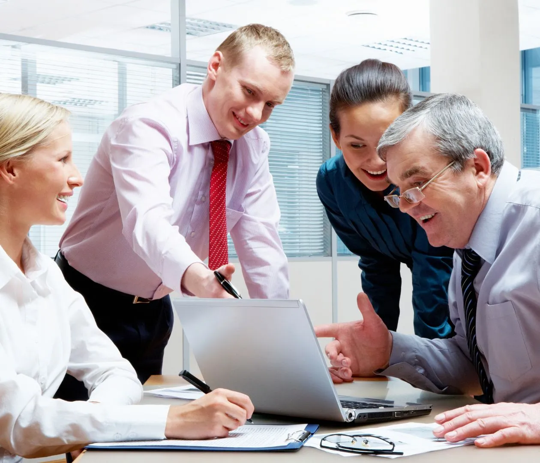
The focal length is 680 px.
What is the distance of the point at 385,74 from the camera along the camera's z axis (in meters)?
2.00

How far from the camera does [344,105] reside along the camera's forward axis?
200cm

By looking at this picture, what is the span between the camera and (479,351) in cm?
155

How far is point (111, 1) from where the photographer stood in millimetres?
6621

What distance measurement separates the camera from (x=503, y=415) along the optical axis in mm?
1112

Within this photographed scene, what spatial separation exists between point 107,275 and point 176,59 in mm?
2082

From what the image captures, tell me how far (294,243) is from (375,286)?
5.90 feet

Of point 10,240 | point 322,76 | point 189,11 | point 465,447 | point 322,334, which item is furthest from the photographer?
point 322,76

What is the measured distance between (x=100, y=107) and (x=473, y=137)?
256 centimetres

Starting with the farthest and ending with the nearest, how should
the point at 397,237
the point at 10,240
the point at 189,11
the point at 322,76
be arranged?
the point at 322,76, the point at 189,11, the point at 397,237, the point at 10,240

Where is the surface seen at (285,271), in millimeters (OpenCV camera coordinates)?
(48, 122, 2094)

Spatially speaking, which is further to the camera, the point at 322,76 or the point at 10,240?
the point at 322,76

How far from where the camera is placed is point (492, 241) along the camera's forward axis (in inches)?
56.6

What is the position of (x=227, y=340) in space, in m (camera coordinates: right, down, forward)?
(-0.08, 0.21, 1.29)

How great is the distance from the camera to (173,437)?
114 cm

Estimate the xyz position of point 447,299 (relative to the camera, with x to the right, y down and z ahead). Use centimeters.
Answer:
(55, 21, 212)

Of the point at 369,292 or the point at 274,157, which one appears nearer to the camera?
the point at 369,292

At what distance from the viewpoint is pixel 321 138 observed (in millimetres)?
4301

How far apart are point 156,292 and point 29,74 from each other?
73.8 inches

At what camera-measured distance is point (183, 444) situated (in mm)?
1085

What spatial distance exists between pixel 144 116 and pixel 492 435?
4.10 feet

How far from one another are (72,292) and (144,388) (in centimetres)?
34

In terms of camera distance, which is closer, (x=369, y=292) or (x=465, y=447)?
(x=465, y=447)
